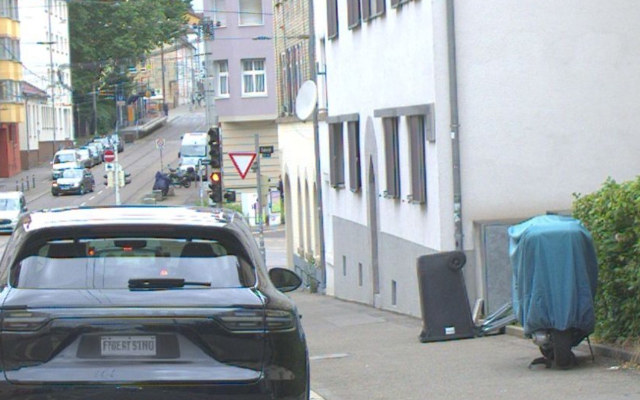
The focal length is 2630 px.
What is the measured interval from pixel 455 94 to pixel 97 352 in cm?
2234

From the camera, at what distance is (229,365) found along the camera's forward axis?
44.7ft

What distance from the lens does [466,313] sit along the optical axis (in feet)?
102

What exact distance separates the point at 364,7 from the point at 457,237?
43.2 feet

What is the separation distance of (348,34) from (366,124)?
381 centimetres

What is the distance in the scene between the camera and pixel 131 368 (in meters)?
13.4

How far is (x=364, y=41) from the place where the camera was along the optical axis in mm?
48963

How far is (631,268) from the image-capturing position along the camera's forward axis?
81.4 feet

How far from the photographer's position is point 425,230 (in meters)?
40.2

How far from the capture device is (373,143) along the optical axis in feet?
161

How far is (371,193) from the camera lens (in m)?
49.4

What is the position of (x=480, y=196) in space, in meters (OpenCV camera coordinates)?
(2.15, -0.04, 35.37)

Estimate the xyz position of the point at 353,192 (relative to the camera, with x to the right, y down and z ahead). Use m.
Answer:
(0.71, -0.16, 56.68)

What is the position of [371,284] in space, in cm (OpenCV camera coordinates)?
(98, 162, 5057)

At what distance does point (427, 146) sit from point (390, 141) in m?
6.19

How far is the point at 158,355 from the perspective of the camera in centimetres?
1366
